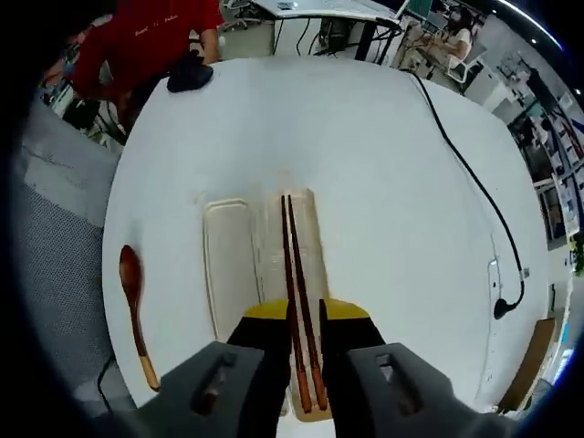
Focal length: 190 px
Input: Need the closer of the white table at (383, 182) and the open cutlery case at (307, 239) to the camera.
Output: open cutlery case
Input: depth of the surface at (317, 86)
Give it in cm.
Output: 26.2
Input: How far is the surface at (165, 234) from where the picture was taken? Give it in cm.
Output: 17.4
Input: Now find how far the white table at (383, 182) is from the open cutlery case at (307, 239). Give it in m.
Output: 0.115
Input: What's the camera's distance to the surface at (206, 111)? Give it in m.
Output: 0.231
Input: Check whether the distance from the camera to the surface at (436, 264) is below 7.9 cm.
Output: no
